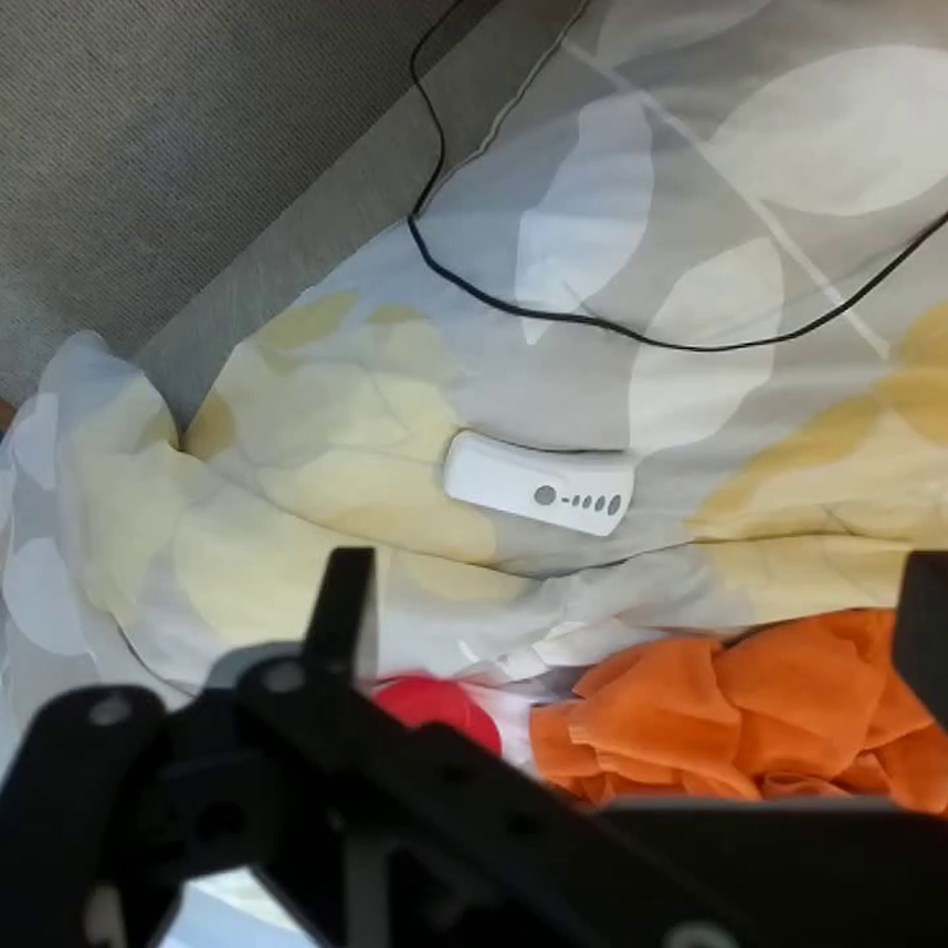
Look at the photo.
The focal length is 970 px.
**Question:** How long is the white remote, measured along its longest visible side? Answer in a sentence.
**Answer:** At its longest, the white remote measures roughly 5.2 inches.

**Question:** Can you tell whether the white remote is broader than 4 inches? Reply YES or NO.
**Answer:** NO.

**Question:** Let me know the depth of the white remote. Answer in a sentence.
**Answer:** From the look of it, the white remote is 26.0 inches from the camera.

